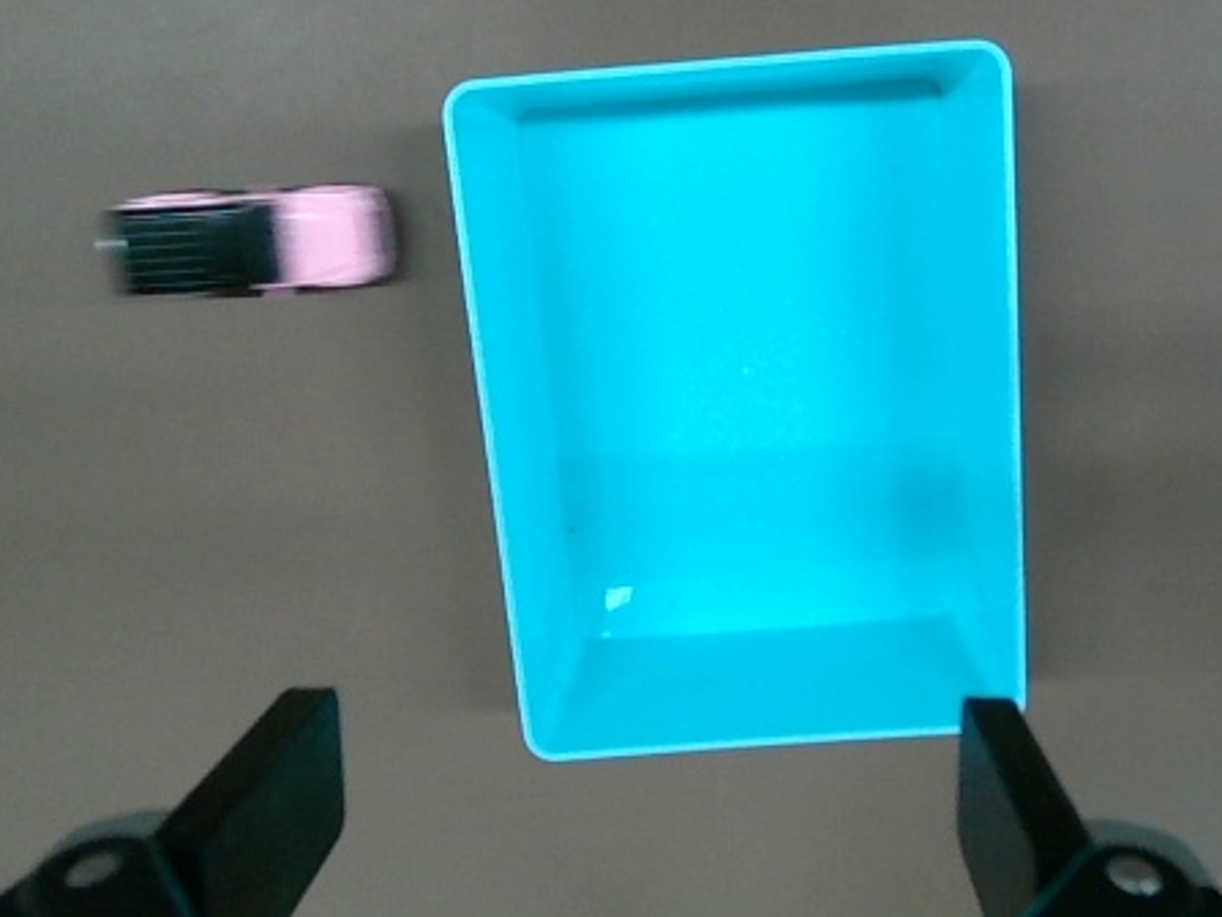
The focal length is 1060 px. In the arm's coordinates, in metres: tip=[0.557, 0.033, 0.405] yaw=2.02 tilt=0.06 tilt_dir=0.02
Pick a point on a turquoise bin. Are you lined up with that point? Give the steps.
Turquoise bin: pixel (737, 268)
Going straight down, the gripper lands at: (720, 319)
Gap right in the image ~ 0.009 m
Gap up in the image ~ 0.027 m
Image right, in the arm's axes = (cos(yaw), sin(yaw)) = (cos(2.02), sin(2.02)) = (-0.434, 0.901)
Image up, in the arm's axes = (-sin(yaw), cos(yaw)) = (-0.901, -0.434)
Move = gap right * image right + gap up * image up = 0.009 * (-0.434, 0.901) + 0.027 * (-0.901, -0.434) = (-0.028, -0.004) m
New position = tip + move = (0.557, 0.033) + (-0.028, -0.004) = (0.529, 0.029) m
Length of the move = sqrt((-0.028)**2 + (-0.004)**2) = 0.028 m
Lined up (within 0.02 m)? 0.028 >= 0.02, so no
